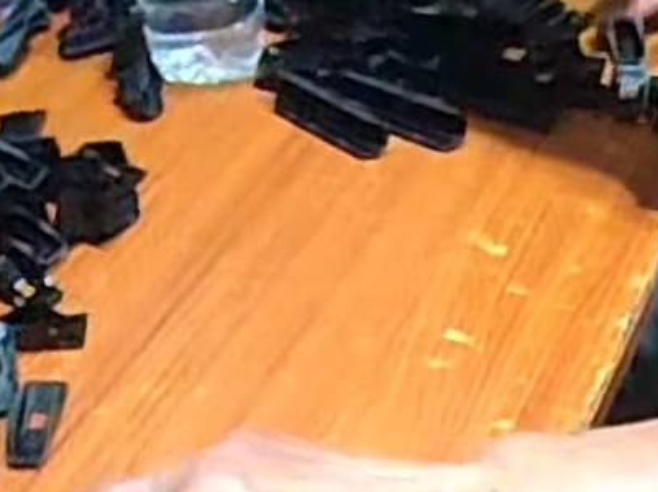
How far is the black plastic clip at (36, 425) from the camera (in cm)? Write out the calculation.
Edges: (45, 380), (19, 470)
Real size ~ 3.7 cm
Size in pixels = sqrt((45 - 19)**2 + (470 - 380)**2) = 94 px
Focal length ~ 1200 px
Distance from the camera = focal length * real size / size in pixels = 1200 * 3.7 / 94 = 47.2 cm
